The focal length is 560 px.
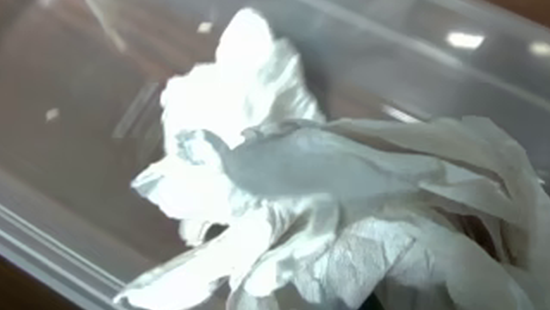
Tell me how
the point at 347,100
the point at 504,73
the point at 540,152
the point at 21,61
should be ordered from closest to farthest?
the point at 504,73, the point at 540,152, the point at 347,100, the point at 21,61

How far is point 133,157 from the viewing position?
27.5cm

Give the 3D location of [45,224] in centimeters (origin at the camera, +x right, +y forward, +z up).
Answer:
(-10.5, 27.2, -3.2)

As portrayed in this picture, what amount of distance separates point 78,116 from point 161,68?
1.83 inches

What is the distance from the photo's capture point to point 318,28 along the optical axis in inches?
9.02

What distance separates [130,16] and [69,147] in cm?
7.4

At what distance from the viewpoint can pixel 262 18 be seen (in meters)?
0.24

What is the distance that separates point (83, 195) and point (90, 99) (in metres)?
0.05

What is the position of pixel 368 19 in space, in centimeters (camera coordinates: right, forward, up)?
(3.4, 20.1, 5.0)

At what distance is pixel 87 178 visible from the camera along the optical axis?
27.5cm

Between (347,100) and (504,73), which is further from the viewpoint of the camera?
(347,100)

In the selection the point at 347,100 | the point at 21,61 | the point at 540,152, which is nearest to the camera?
the point at 540,152

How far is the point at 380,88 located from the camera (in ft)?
0.82

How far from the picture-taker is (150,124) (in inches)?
10.94

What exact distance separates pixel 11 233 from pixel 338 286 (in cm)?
12.5

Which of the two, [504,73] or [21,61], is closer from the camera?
[504,73]

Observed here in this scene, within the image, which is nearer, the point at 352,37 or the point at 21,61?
the point at 352,37

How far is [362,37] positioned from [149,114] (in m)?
0.12

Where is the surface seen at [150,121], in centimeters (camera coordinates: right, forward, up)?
(-5.9, 27.8, 1.7)

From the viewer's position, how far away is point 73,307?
260 millimetres

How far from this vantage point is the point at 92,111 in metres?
0.28

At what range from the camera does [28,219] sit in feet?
0.90

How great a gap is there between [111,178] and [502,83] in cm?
18.1
